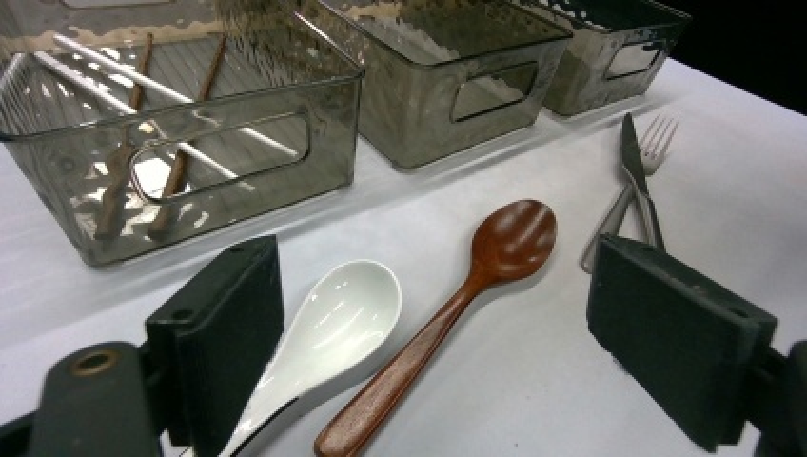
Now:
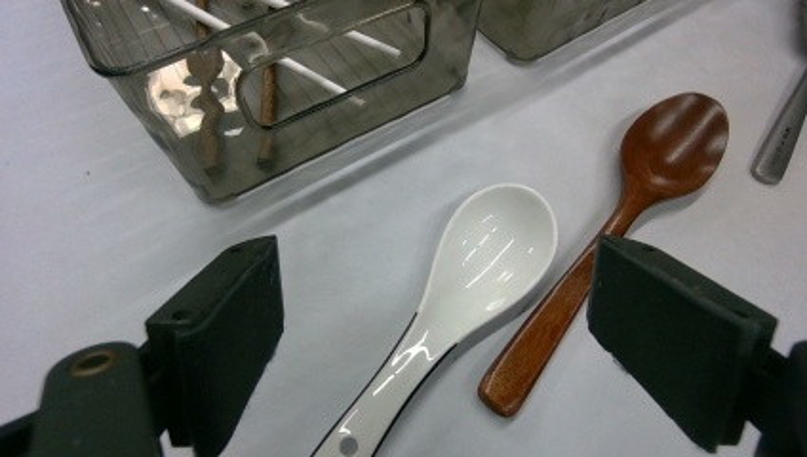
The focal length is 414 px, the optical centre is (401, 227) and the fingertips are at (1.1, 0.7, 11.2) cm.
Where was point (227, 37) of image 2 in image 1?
[128, 120]
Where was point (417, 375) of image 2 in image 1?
[252, 428]
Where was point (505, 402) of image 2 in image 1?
[339, 456]
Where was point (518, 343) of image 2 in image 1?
[360, 401]
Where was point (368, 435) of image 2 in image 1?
out of view
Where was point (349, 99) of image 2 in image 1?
[239, 184]
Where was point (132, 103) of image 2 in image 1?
[24, 167]
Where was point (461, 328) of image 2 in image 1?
[303, 385]
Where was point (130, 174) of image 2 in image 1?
[20, 237]
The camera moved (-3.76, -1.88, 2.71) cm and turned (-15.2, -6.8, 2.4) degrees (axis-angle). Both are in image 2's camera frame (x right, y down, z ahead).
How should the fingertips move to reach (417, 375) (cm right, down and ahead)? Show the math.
Same point in image 1: (252, 428)
Lens distortion: small
Corrected for the turn = (252, 428) rotated by (15.2, 6.8, -2.4) degrees = (321, 305)
Parallax in x = 321 - 417 = -96 px
Pixels from centre = 321 - 401 = -80 px
Depth = (focal length * move right - pixels from centre * move ahead) / parallax = (414 * (-3.76) - (-80) * 2.71) / (-96) = (-1556.64 - (-216.8)) / (-96) = -1339.84 / (-96) = 14.0 cm
Right of the camera = (x - centre x) * depth / focal length = (417 - 401) * 14.0 / 414 = 0.5 cm
Down from the camera = (y - centre y) * depth / focal length = (375 - 227) * 14.0 / 414 = 5.0 cm
From the fingertips = (right, down, depth) - fingertips = (0.5, 5.0, 14.0) - (1.1, 0.7, 11.2) = (-0.6, 4.3, 2.8) cm
If I closed now, would that point be between the fingertips? no
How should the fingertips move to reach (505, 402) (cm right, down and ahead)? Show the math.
Same point in image 1: (339, 456)
Lens distortion: small
Corrected for the turn = (339, 456) rotated by (15.2, 6.8, -2.4) degrees = (399, 328)
Parallax in x = 399 - 505 = -106 px
Pixels from centre = 399 - 401 = -2 px
Depth = (focal length * move right - pixels from centre * move ahead) / parallax = (414 * (-3.76) - (-2) * 2.71) / (-106) = (-1556.64 - (-5.42)) / (-106) = -1551.22 / (-106) = 14.6 cm
Right of the camera = (x - centre x) * depth / focal length = (505 - 401) * 14.6 / 414 = 3.7 cm
Down from the camera = (y - centre y) * depth / focal length = (402 - 227) * 14.6 / 414 = 6.2 cm
From the fingertips = (right, down, depth) - fingertips = (3.7, 6.2, 14.6) - (1.1, 0.7, 11.2) = (2.6, 5.5, 3.4) cm
If I closed now, would that point be between the fingertips? no
